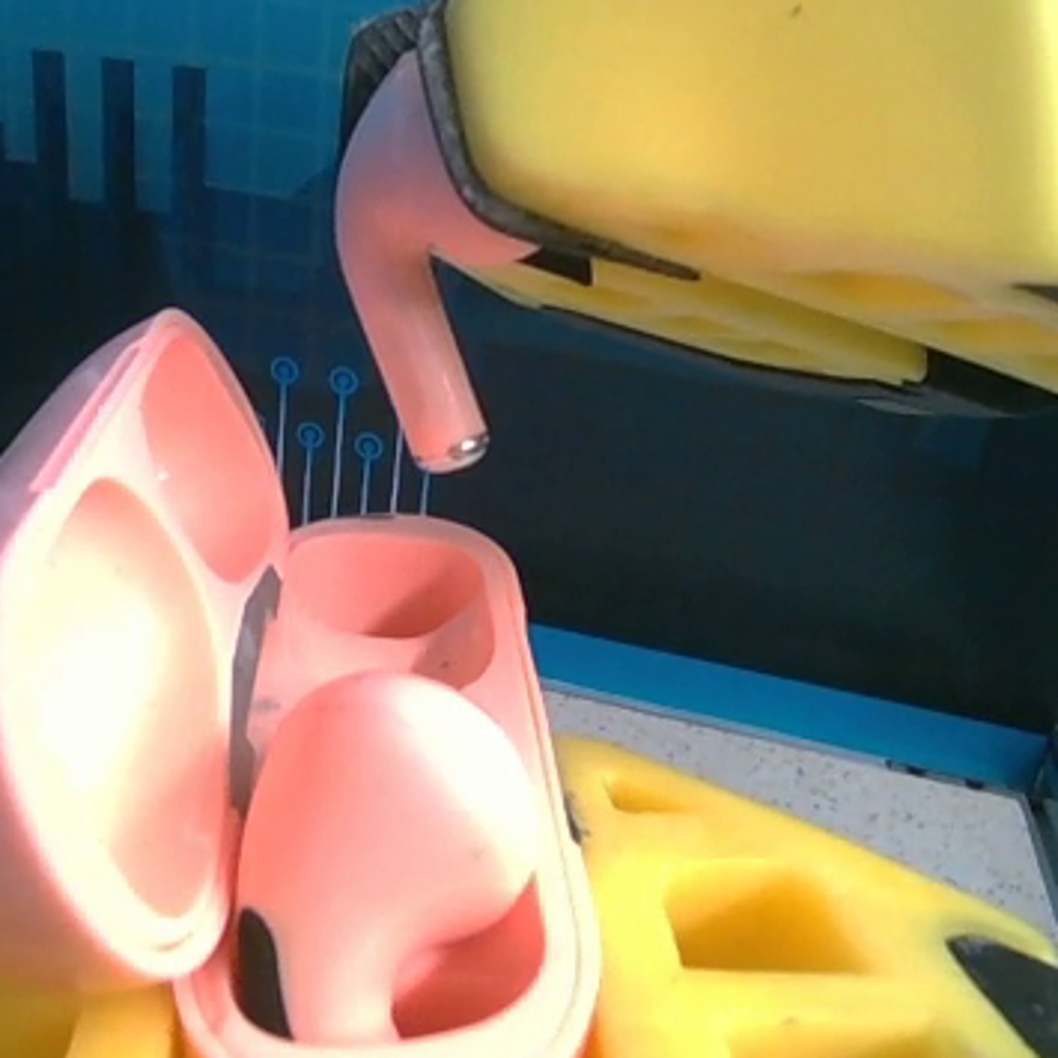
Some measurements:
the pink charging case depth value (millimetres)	57
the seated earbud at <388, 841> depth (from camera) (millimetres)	53
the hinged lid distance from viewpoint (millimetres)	47
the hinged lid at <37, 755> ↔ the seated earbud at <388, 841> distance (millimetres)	17
